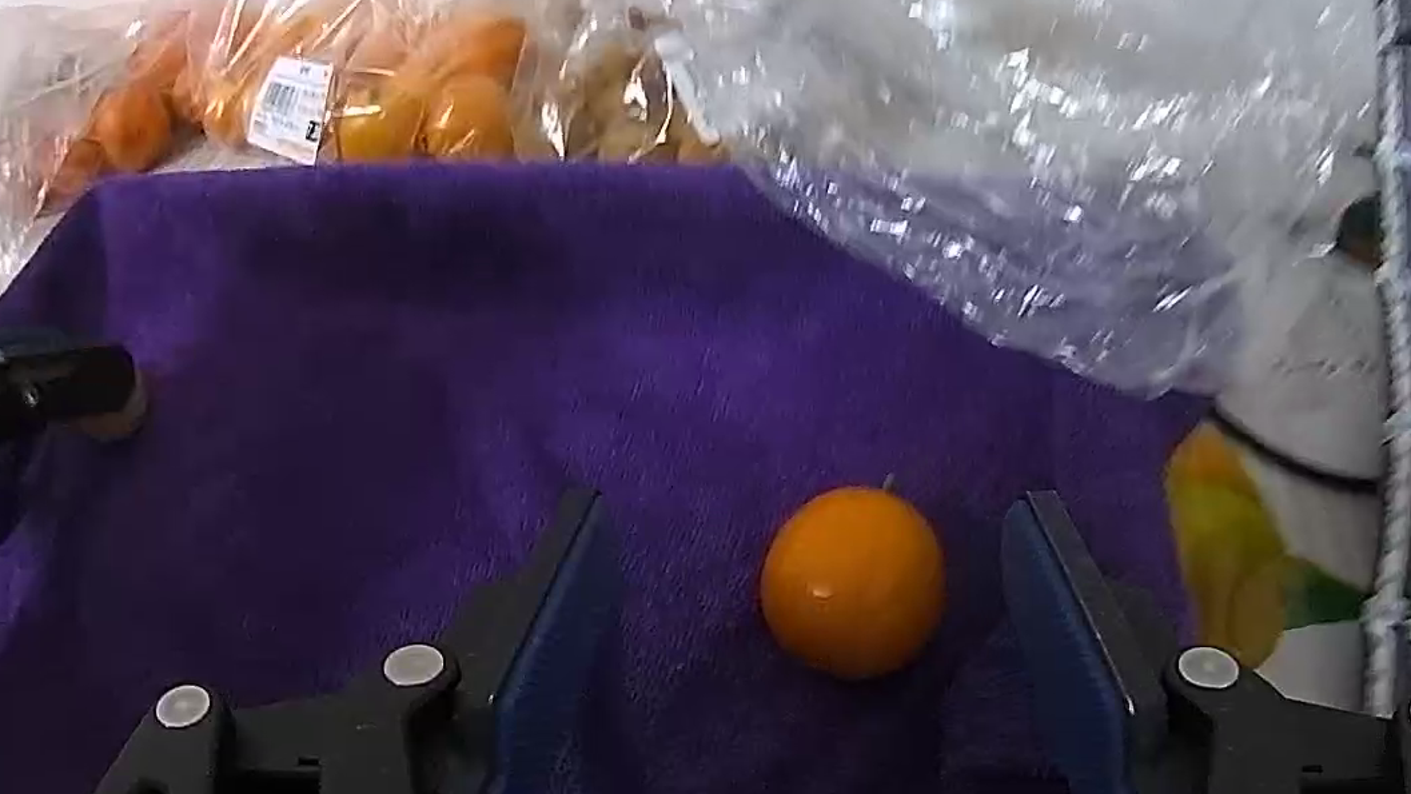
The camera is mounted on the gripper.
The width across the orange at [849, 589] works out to 31 mm.
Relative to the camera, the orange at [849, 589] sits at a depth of 124 mm.
